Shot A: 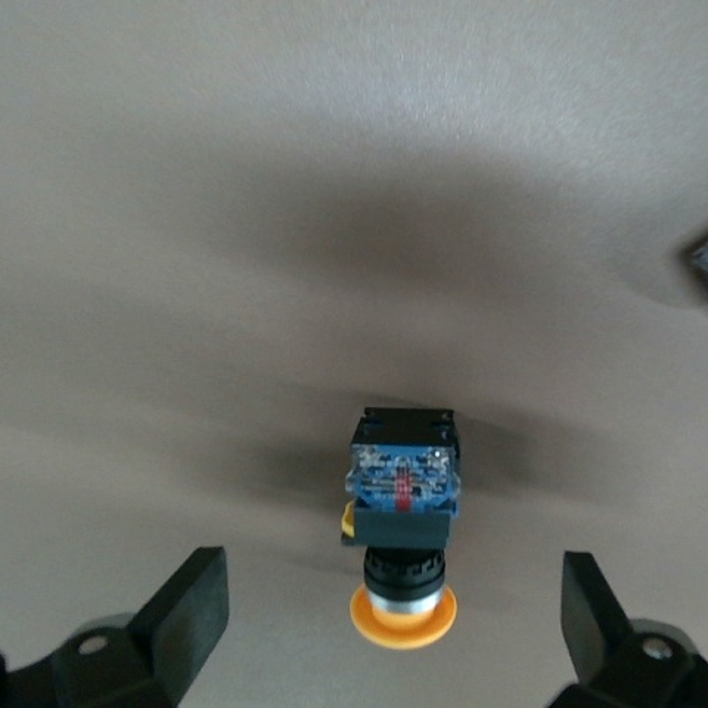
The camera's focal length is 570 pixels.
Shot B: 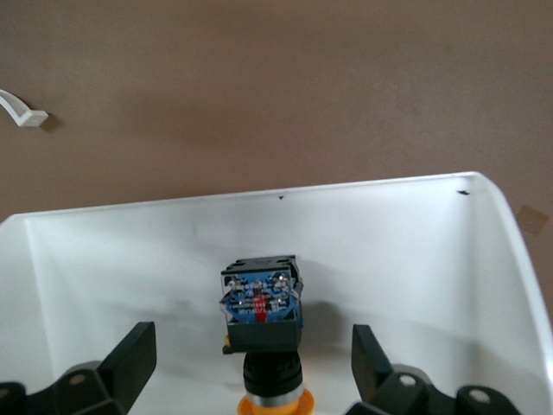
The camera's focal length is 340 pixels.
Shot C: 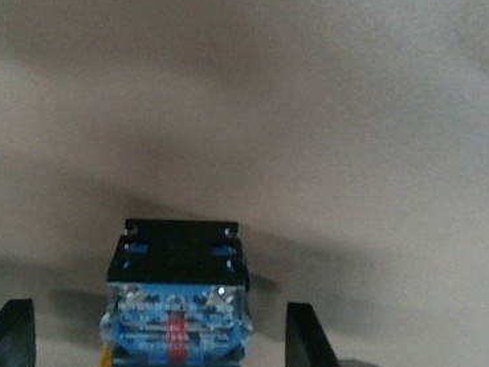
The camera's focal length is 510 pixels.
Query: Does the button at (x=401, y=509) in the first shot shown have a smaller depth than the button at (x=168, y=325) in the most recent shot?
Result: Nope
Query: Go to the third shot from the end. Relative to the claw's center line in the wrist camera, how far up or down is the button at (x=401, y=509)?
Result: 0.7 centimeters up
